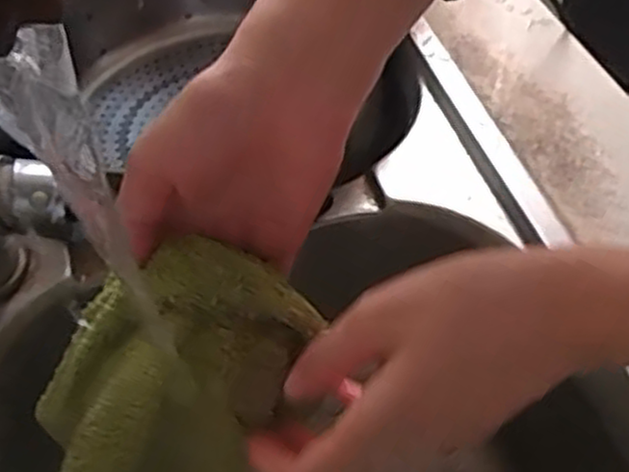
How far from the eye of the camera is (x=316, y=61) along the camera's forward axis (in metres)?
0.300

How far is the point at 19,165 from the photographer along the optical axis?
0.406 meters

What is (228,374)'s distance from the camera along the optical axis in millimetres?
312

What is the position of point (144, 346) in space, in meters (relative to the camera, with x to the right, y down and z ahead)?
(-0.071, 0.046, 0.307)

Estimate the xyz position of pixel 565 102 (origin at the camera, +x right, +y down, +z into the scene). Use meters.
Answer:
(0.176, -0.092, 0.535)

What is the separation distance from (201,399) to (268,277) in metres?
0.058

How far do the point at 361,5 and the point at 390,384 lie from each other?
148 millimetres

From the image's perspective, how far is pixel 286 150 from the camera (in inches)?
11.93

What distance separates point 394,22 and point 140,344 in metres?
0.166

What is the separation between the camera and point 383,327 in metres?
0.259

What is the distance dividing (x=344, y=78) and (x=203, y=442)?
0.158 metres

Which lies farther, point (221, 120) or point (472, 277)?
point (221, 120)

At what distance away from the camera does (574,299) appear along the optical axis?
0.784 ft

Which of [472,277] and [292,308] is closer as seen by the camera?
[472,277]

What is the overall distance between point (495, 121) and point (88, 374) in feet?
1.095

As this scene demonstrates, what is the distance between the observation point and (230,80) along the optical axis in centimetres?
29.6

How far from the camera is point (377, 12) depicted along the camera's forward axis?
0.303 meters

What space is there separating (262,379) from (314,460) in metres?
0.064

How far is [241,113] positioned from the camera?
29.5 centimetres

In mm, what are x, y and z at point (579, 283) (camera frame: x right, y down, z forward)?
(86, 16, 242)
